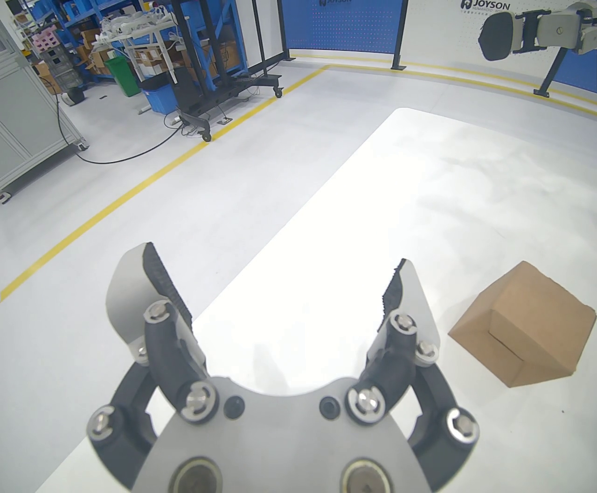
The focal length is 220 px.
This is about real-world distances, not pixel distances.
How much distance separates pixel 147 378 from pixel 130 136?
2.853 meters

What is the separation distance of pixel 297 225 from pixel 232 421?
33.4cm

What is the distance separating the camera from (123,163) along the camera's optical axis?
1856 millimetres

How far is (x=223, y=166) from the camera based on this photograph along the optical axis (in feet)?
5.362

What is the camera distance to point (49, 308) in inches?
41.76

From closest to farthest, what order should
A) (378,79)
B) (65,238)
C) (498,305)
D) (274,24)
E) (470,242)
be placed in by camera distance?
1. (498,305)
2. (470,242)
3. (65,238)
4. (378,79)
5. (274,24)

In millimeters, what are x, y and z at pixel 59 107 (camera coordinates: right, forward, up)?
(-2379, 2110, 1504)

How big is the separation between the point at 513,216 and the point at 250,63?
3.403 m

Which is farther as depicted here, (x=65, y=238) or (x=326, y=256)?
(x=65, y=238)

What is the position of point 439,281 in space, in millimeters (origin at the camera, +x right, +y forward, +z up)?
(212, 300, -42)

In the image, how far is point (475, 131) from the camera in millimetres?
499

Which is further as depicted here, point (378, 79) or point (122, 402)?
point (378, 79)

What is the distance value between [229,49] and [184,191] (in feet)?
6.484

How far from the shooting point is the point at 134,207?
1.468 metres

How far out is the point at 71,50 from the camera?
279.0cm

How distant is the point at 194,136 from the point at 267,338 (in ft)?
7.236

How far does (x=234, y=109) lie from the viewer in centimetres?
223.3

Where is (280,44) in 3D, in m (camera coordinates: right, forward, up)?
(-0.071, 2.972, 2.882)

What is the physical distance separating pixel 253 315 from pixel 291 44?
398.9 centimetres

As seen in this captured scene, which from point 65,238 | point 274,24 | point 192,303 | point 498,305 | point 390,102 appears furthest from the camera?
point 274,24

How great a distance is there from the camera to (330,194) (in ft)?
1.361

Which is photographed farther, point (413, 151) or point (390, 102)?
point (390, 102)

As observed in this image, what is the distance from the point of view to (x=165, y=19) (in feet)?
5.528
